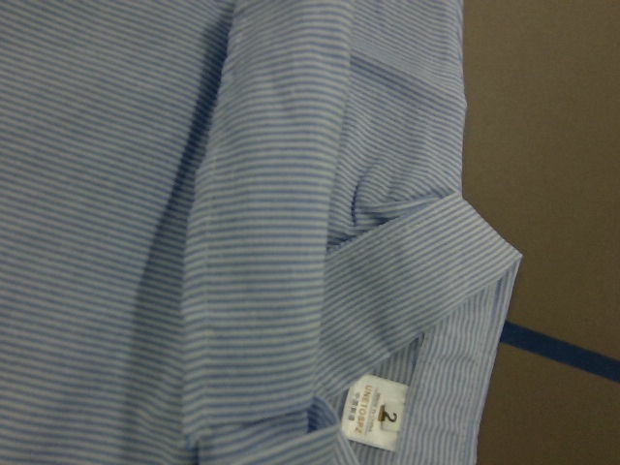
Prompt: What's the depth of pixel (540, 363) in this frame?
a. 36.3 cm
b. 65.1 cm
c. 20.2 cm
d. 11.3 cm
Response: c.

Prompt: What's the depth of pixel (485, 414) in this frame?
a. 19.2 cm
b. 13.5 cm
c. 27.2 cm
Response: a.

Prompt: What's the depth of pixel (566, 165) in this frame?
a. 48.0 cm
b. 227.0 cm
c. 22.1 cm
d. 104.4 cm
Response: c.

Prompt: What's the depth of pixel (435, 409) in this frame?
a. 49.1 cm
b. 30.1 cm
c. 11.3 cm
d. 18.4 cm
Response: d.

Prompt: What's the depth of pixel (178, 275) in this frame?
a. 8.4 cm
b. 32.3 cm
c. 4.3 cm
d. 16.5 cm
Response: d.

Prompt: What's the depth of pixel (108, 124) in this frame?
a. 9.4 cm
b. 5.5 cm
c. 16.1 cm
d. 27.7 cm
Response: c.

